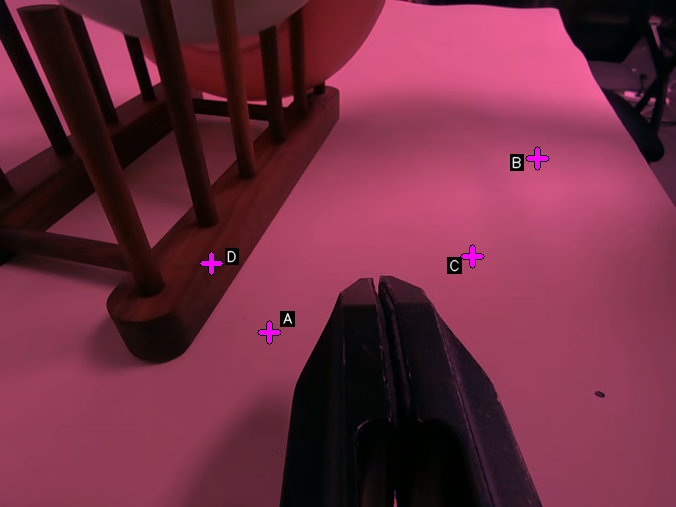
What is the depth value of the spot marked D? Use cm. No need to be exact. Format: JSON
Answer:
{"result_cm": 14}
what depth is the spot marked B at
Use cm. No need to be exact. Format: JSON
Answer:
{"result_cm": 24}
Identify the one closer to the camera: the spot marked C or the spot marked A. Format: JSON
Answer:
{"result": "spot marked A"}
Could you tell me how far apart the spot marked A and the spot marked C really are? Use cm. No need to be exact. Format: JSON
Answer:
{"result_cm": 9}
